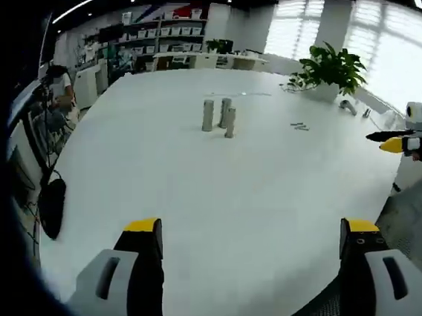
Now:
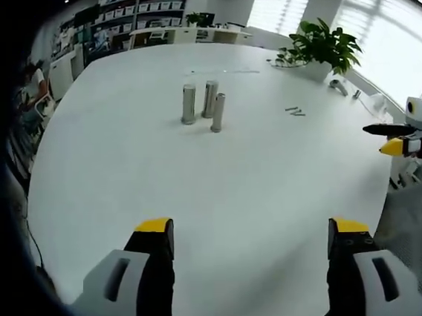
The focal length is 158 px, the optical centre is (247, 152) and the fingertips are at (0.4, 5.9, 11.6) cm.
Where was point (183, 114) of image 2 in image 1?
[203, 124]
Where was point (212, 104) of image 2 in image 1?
[226, 116]
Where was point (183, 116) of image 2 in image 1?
[202, 125]
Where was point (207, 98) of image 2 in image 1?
[223, 111]
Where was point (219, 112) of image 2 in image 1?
[231, 122]
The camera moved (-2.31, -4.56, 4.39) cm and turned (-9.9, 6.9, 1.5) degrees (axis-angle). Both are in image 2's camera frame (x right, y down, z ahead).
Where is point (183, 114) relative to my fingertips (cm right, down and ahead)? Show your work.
In image 1: (203, 124)
Lens distortion: small
Corrected for the turn = (203, 124) rotated by (9.9, -6.9, -1.5) degrees = (178, 94)
Parallax in y = 94 - 114 = -20 px
Pixels from centre = 94 - 152 = -58 px
Depth = (focal length * move down - pixels from centre * move ahead) / parallax = (158 * (-4.56) - (-58) * 4.39) / (-20) = (-720.48 - (-254.62)) / (-20) = -465.86 / (-20) = 23.3 cm
Right of the camera: about -10.2 cm
Down from the camera: about -6.0 cm
From the fingertips = (right, down, depth) - fingertips = (-10.2, -6.0, 23.3) - (0.4, 5.9, 11.6) = (-10.6, -11.9, 11.7) cm
If I closed now, would that point be between the fingertips? no
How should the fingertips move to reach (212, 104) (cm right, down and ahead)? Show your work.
In image 1: (226, 116)
Lens distortion: too large to triangulate
Estimated depth: about 25.8 cm
Right of the camera: about -6.2 cm
Down from the camera: about -8.3 cm
From the fingertips = (right, down, depth) - fingertips = (-6.2, -8.3, 25.8) - (0.4, 5.9, 11.6) = (-6.6, -14.2, 14.2) cm
If I closed now, would that point be between the fingertips? no
